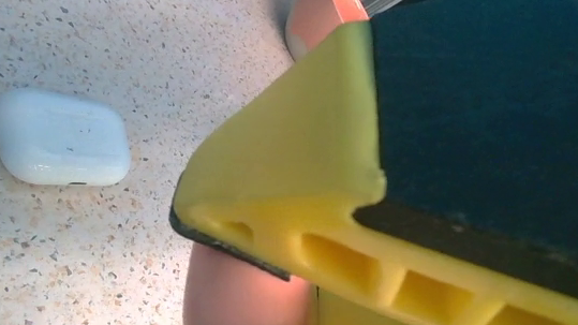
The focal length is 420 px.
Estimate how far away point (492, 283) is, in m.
0.042
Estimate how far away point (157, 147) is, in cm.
26.0
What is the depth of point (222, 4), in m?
0.392
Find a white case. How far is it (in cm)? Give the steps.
Location: (57, 138)
Edge pixels: (61, 94), (61, 185)
Size in the image = 185 - 94 = 91 px
Real size ≈ 4.3 cm
Depth = focal length * real size / size in the image = 420 * 4.3 / 91 = 19.8 cm
